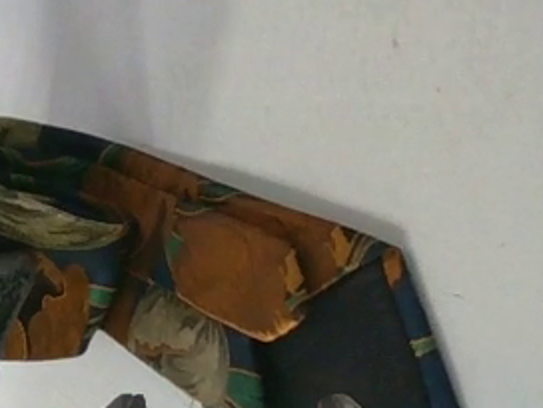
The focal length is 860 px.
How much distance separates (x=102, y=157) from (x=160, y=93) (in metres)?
0.031

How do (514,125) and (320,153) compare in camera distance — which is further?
(320,153)

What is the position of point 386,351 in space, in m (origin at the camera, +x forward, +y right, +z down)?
(0.249, 0.033, 0.043)

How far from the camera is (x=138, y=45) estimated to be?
320 millimetres

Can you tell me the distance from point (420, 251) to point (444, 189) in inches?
0.74

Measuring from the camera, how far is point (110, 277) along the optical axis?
0.980 feet

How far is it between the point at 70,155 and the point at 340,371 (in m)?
0.126

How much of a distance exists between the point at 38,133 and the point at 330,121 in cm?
10.4

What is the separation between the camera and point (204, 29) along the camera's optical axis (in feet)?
0.990

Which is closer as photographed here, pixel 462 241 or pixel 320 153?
pixel 462 241

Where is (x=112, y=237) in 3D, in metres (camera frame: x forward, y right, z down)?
(0.293, -0.055, 0.012)

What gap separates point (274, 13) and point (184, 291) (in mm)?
95

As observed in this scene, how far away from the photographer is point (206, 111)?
30.0 centimetres

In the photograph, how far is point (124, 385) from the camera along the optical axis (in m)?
0.323

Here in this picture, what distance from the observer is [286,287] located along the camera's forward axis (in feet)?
0.865

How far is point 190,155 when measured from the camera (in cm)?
30.4

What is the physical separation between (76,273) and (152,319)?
0.102 feet

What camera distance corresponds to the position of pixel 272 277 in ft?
0.879

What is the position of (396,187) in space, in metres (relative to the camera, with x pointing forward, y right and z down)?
(0.255, 0.036, -0.004)

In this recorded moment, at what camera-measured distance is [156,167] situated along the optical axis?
0.304 meters
